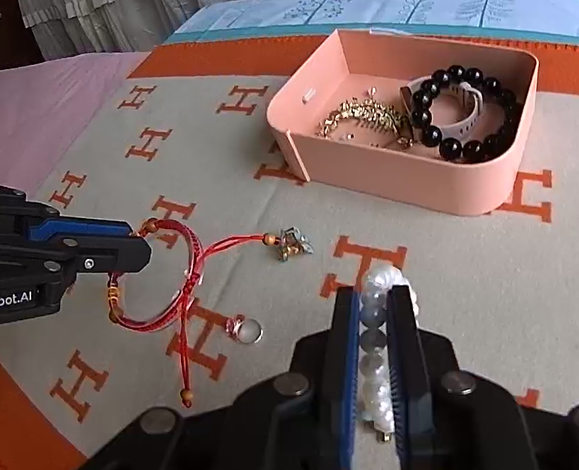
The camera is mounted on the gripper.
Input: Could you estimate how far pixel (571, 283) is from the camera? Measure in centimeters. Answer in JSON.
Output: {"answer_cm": 20.3}
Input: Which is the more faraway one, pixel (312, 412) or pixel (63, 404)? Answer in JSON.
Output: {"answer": "pixel (63, 404)"}
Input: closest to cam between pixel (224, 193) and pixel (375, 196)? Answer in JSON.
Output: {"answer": "pixel (375, 196)"}
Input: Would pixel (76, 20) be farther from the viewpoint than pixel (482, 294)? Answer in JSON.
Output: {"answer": true}
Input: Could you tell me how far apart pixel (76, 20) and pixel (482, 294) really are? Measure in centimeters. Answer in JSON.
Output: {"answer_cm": 207.9}
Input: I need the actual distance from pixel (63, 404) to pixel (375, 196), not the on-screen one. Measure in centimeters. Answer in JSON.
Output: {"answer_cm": 27.9}
